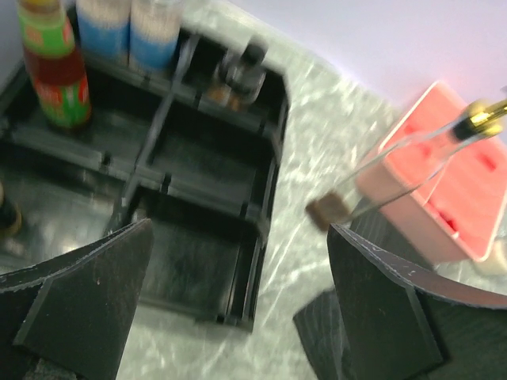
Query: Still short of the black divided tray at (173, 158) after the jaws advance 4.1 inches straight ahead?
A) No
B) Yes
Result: B) Yes
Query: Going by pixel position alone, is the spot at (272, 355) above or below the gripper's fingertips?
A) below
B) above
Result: A) below
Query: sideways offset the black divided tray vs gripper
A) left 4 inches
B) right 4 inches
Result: A) left 4 inches
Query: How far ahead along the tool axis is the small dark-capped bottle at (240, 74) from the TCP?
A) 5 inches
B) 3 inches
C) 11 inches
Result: C) 11 inches
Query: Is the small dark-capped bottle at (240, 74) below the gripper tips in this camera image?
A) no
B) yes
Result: A) no
